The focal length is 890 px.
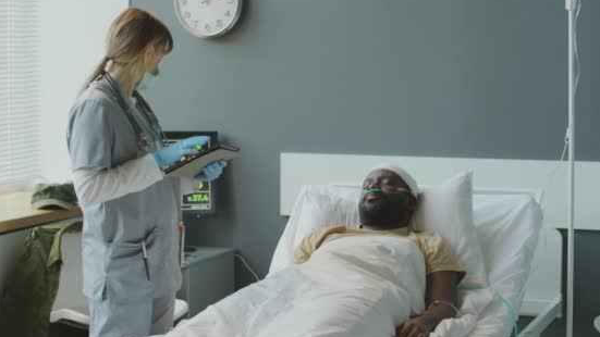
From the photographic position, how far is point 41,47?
13.5 feet

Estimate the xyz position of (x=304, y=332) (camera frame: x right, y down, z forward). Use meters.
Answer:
(0.01, 0.39, 2.12)

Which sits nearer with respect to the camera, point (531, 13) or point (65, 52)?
point (531, 13)

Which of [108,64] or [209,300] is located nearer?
[108,64]

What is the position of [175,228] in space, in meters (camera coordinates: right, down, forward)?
(-0.39, 0.19, 2.80)

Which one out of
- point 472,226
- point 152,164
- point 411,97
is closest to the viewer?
point 152,164

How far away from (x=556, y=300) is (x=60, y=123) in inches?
91.8

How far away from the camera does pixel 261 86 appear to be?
382 centimetres

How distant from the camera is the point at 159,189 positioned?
2.73m

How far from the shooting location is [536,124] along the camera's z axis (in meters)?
3.43

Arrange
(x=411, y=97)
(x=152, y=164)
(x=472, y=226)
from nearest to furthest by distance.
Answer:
(x=152, y=164) → (x=472, y=226) → (x=411, y=97)

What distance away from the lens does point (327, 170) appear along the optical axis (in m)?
3.71

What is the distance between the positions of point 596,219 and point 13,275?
7.21ft

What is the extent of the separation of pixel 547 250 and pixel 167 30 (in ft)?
5.48

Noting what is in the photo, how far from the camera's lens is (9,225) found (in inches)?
130

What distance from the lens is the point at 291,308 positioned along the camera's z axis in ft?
8.10

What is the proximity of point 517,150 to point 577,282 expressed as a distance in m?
0.55

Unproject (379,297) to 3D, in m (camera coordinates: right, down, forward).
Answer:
(0.21, 0.35, 2.39)

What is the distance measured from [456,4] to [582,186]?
0.85m

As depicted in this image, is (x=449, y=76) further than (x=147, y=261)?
Yes

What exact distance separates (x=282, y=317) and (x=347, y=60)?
164cm

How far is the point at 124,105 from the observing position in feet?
8.71

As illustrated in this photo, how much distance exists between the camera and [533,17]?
3408 mm
